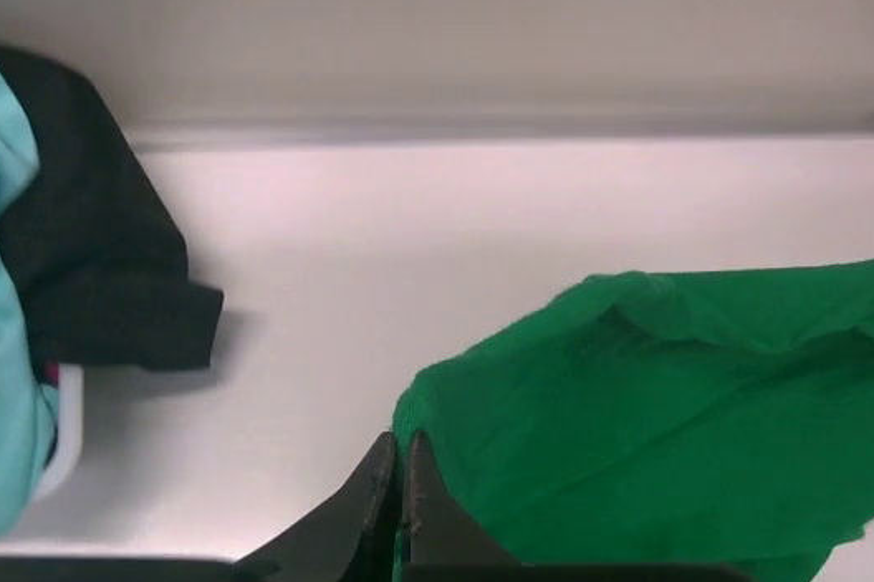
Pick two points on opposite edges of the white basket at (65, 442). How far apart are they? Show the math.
Physical size ≈ 8.2 cm
Opposite edges: (52, 494), (77, 367)
Size in pixels = sqrt((77 - 52)^2 + (494 - 367)^2) = 129 px
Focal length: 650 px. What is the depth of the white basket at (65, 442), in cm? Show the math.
Depth = focal length * physical size / size in pixels = 650 * 8.2 / 129 = 41.3 cm
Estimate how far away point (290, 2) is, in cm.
50.6
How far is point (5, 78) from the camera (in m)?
0.484
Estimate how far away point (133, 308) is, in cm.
43.6
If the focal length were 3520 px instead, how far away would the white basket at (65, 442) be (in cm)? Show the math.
Depth = focal length * physical size / size in pixels = 3520 * 8.2 / 129 = 223.8 cm
